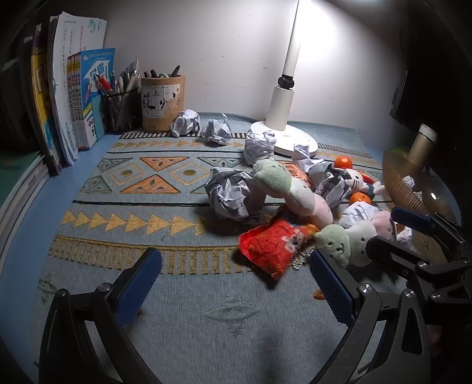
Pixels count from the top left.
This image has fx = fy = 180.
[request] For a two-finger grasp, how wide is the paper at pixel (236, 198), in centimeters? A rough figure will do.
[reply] 6cm
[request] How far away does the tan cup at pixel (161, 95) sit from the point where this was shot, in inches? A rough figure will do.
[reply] 11in
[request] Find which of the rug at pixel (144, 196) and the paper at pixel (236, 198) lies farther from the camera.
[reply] the rug
